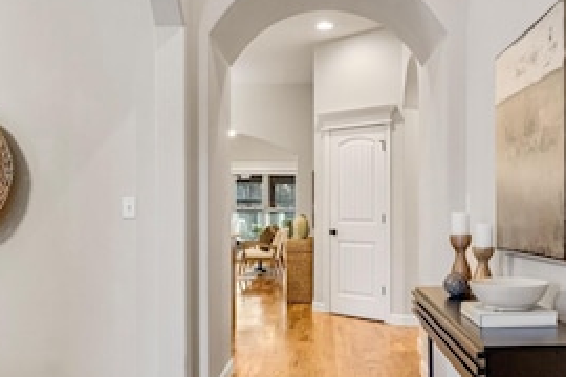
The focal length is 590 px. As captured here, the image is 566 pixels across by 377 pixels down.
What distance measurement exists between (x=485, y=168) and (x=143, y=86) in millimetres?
1963

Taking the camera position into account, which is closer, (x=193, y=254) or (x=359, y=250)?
(x=193, y=254)

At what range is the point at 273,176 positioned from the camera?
11.3m

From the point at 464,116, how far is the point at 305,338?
9.64ft

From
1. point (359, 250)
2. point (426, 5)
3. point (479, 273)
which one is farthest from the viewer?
point (359, 250)

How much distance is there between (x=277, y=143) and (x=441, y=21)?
5.69 meters

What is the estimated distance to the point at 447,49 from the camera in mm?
3339

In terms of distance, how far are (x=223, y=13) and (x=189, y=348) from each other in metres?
1.94

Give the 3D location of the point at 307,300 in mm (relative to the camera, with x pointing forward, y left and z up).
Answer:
(7467, -330, -1444)

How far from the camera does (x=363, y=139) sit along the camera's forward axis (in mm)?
6614

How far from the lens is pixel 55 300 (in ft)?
11.6

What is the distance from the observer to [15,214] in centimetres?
356

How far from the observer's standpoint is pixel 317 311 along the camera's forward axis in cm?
691

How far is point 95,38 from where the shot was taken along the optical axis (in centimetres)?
353

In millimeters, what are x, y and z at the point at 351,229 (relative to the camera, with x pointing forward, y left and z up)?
(6696, -800, -479)

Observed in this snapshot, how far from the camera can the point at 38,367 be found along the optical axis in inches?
139

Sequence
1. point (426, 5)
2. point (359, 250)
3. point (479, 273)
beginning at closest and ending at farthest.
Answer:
point (479, 273) → point (426, 5) → point (359, 250)

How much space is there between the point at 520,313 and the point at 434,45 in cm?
228

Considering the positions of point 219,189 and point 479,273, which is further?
point 219,189

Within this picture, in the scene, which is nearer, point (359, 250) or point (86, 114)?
point (86, 114)

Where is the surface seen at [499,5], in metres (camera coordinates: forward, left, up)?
(2.62, -0.98, 0.81)

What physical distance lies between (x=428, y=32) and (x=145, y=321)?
2.44m

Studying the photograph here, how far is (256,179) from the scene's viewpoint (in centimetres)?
1147
